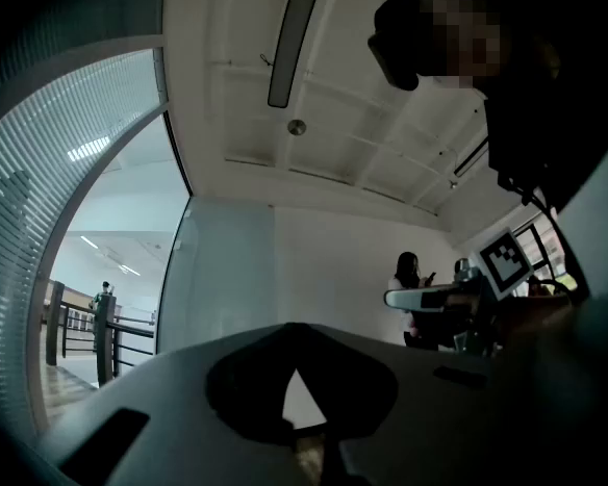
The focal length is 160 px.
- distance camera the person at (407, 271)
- Approx. 4.7 ft
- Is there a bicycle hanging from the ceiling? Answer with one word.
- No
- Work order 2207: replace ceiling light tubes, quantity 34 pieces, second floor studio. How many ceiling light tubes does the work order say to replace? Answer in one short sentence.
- The work order says to replace 34 pieces.
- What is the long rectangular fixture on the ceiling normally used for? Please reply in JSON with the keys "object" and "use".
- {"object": "ceiling light", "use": "lighting the room"}
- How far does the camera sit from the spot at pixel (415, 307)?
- Approx. 0.6 ft
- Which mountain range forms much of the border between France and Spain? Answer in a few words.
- The Pyrenees
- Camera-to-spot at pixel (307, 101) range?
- Approx. 5.9 ft
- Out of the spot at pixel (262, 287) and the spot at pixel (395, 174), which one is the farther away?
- The spot at pixel (395, 174)
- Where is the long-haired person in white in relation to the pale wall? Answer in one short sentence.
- The long-haired person is in front of the pale wall.
